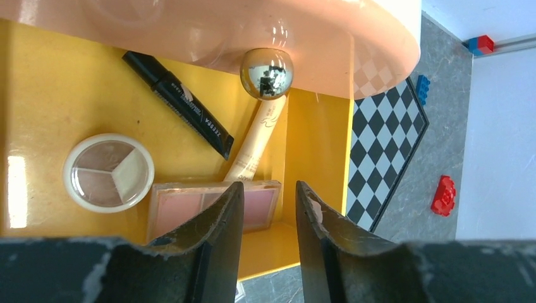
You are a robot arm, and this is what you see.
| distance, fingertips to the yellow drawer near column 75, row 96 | 0.13 meters |
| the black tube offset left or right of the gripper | left: 0.07 meters |
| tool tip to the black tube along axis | 0.07 meters |
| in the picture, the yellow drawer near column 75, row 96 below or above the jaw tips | above |
